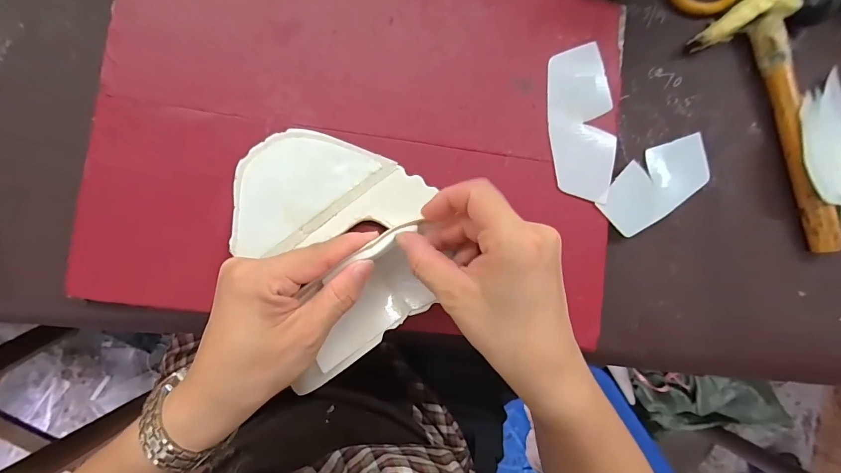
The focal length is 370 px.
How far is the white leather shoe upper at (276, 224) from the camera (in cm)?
25.9
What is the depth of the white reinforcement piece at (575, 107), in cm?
31.4
